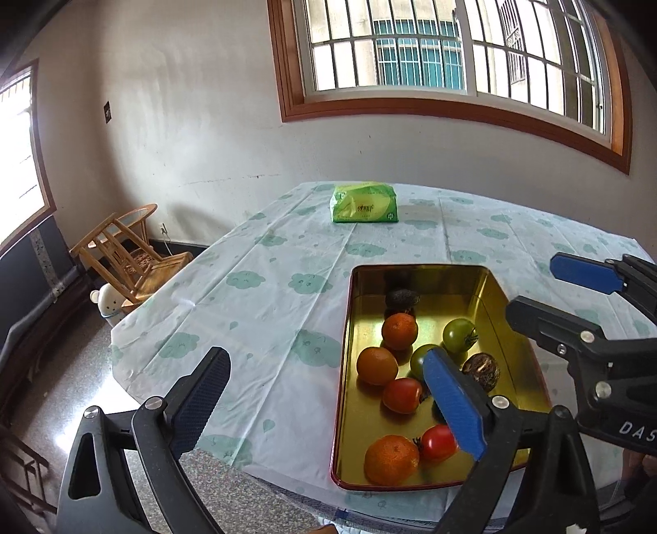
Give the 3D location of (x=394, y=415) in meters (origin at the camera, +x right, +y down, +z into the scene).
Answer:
(0.060, 0.120, 0.195)

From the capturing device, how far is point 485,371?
0.186m

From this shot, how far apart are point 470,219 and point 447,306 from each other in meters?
0.308

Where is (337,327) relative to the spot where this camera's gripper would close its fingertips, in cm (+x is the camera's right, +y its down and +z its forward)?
(1.2, 2.1, 15.8)

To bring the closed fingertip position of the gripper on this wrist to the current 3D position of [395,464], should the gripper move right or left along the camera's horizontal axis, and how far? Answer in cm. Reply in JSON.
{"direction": "right", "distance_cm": 4.7}

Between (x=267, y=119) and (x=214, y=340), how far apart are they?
102.5cm

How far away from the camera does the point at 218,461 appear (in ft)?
0.547

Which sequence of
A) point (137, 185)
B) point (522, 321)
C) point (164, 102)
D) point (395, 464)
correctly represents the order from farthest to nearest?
point (137, 185) > point (164, 102) > point (395, 464) > point (522, 321)

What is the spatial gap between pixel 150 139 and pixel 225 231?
93.5 cm

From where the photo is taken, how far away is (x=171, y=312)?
33.2 centimetres

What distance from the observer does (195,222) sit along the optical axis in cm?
152.7

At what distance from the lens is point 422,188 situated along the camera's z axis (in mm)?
662

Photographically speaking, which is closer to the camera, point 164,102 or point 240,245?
point 240,245

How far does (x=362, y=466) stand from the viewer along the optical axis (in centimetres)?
16.1

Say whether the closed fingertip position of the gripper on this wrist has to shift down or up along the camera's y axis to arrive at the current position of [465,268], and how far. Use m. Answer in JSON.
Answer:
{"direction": "up", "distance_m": 0.048}

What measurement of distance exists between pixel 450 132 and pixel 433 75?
0.342 metres

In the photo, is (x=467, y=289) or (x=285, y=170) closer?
(x=467, y=289)

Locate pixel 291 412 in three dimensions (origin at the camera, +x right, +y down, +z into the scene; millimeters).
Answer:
(-33, 122, 208)

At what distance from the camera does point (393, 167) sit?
0.875 m

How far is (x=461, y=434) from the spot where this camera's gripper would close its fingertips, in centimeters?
8.2

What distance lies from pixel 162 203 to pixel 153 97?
2.703 feet

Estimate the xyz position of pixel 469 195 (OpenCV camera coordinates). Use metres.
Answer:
(0.407, -0.238, 0.609)

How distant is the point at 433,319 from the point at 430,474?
179 mm

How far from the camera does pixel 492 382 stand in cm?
18.4

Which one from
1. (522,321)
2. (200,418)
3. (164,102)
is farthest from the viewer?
(164,102)

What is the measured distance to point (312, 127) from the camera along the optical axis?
898mm

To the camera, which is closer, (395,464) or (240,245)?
(395,464)
